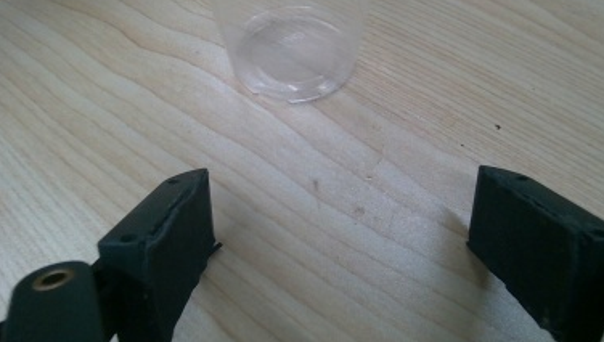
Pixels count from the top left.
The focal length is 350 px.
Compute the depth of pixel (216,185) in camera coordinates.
11.2 centimetres

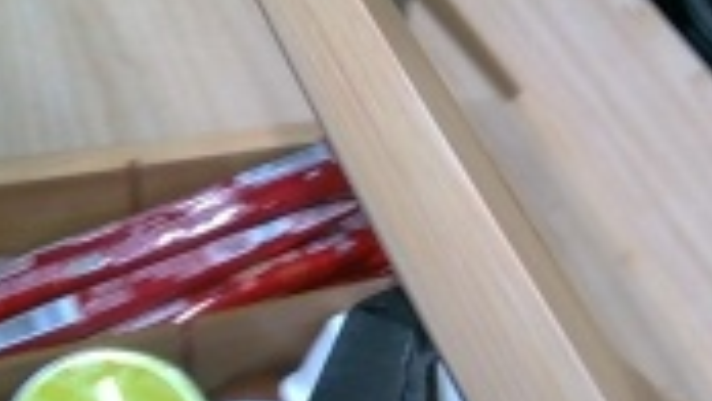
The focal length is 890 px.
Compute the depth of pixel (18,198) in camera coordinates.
31.3 centimetres

